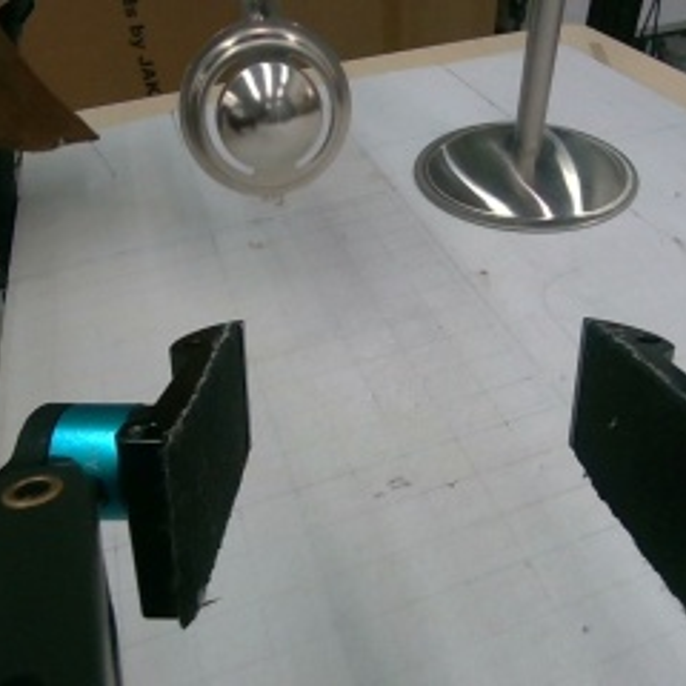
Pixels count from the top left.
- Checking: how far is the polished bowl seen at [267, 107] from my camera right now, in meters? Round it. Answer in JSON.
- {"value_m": 0.25}
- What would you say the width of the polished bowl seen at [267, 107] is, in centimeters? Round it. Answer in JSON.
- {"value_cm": 7}
